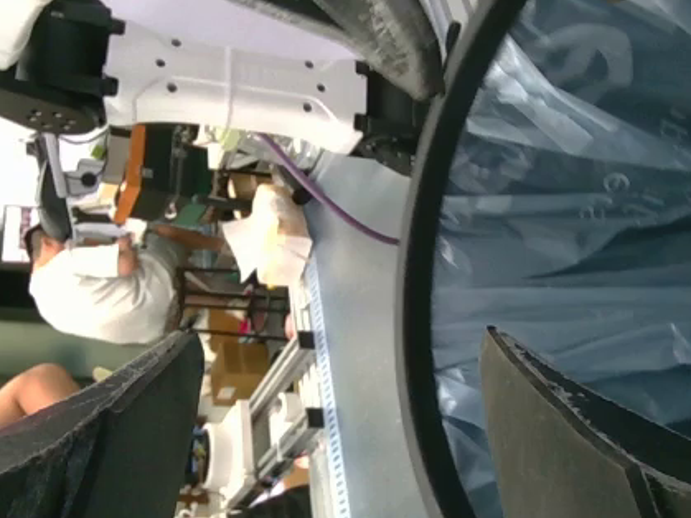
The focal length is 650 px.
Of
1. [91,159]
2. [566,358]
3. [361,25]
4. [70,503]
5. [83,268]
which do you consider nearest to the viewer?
[70,503]

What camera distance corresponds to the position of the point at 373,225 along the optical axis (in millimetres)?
824

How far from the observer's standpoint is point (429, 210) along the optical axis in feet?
0.739

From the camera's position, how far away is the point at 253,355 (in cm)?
379.7

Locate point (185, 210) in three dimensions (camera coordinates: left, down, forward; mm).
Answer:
(611, -186, 2483)

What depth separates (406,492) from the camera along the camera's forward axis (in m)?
0.679

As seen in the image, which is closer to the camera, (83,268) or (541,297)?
(541,297)

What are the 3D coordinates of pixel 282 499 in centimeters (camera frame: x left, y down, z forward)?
(10.9, 41.8, 112.7)

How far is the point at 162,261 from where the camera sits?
3186 millimetres

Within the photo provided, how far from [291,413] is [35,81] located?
2.202 feet

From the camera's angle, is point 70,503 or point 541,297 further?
point 541,297

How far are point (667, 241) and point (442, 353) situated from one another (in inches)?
3.72

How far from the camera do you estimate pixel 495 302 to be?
230 mm

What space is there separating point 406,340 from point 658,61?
0.131 m

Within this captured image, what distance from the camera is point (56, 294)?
286.7 centimetres

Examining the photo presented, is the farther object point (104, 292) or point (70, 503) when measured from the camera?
point (104, 292)

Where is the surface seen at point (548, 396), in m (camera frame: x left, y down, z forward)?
(-0.032, 0.022, 0.102)

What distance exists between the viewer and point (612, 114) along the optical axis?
0.760 ft

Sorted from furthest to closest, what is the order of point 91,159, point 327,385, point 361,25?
point 91,159, point 327,385, point 361,25

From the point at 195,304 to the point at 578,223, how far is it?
10.992ft

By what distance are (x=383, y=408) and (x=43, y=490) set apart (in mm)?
695

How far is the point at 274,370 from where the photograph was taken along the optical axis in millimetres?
1053

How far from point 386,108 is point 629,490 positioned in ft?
1.528
